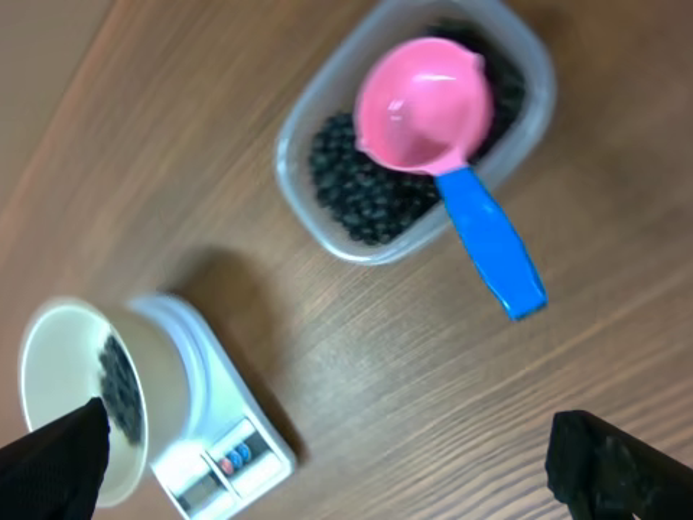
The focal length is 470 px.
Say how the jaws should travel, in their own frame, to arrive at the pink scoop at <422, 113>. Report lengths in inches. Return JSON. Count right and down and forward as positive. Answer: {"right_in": 1.9, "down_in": -1.4, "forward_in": 8.3}
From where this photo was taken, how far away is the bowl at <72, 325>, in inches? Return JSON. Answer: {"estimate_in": 16.6}
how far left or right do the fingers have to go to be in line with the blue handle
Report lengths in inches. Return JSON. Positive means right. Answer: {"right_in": 3.1}
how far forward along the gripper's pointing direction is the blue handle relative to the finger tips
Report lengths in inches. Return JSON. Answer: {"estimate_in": 5.5}
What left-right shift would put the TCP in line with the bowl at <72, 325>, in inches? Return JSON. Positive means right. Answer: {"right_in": -9.5}
